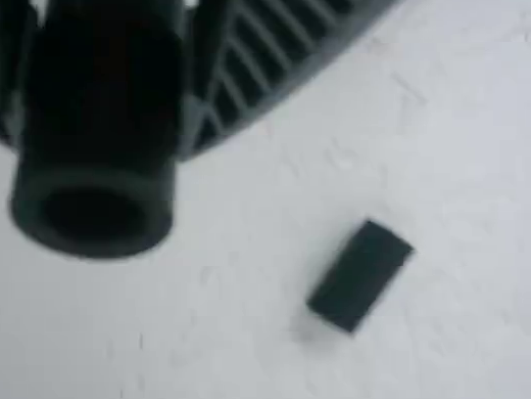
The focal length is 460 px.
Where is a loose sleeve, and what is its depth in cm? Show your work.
Location: (360, 273)
Edges: (325, 320), (391, 230)
Span in pixels = √((391 - 325)² + (320 - 230)²) = 112 px
Real span ≈ 6.1 cm
Distance = focal length · real span / span in pixels = 460 · 6.1 / 112 = 25.1 cm
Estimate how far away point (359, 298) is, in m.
0.251
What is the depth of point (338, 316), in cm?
25.2
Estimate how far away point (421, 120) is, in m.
0.275
